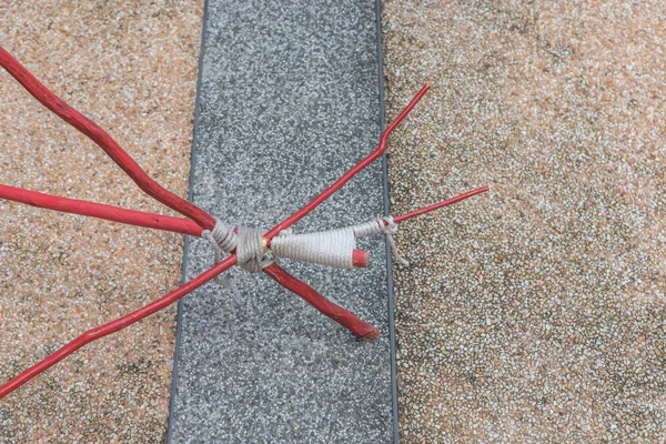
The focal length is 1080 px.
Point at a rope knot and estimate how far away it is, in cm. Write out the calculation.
Pixel: (251, 250)
Endpoints: (245, 226), (256, 272)
Apparent size = √((256 − 245)² + (272 − 226)²) = 47 px
Real size ≈ 4.9 cm
Depth = focal length × real size ÷ apparent size = 1080 × 4.9 ÷ 47 = 112.6 cm
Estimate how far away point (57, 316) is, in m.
1.331
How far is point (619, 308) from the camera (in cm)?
136.1
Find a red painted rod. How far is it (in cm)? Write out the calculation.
Pixel: (349, 172)
Endpoints: (269, 244), (429, 88)
Apparent size = √((429 − 269)² + (244 − 88)²) = 223 px
Real size ≈ 24.1 cm
Depth = focal length × real size ÷ apparent size = 1080 × 24.1 ÷ 223 = 116.7 cm
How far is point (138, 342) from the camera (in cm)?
131.7
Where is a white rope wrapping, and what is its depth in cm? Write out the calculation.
Pixel: (299, 245)
Endpoints: (214, 248), (394, 241)
Apparent size = √((394 − 214)² + (248 − 241)²) = 180 px
Real size ≈ 18.8 cm
Depth = focal length × real size ÷ apparent size = 1080 × 18.8 ÷ 180 = 112.8 cm
